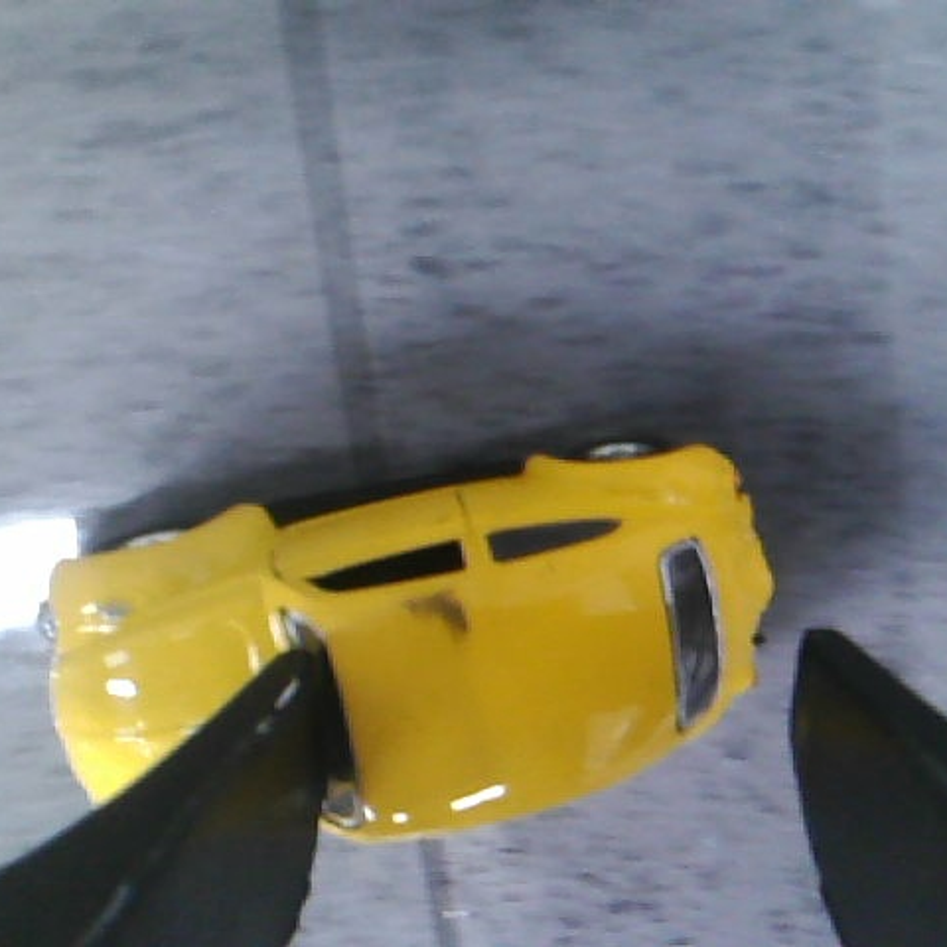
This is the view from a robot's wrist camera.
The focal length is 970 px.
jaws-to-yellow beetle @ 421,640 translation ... 1.8 cm left, 1.1 cm up and 0.1 cm back
